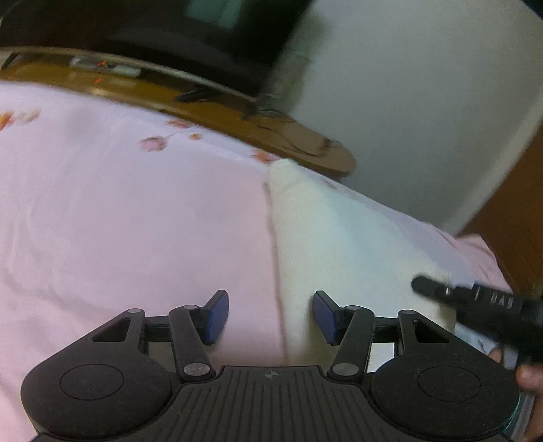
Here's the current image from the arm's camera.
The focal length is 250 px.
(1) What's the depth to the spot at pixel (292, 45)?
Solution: 75.6 cm
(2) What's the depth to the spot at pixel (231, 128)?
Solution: 62.2 cm
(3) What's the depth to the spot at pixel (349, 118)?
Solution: 97.8 cm
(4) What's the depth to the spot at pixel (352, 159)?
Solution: 101.5 cm
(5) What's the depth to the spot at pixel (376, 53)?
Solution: 77.9 cm
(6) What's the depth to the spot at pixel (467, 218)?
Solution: 141.6 cm
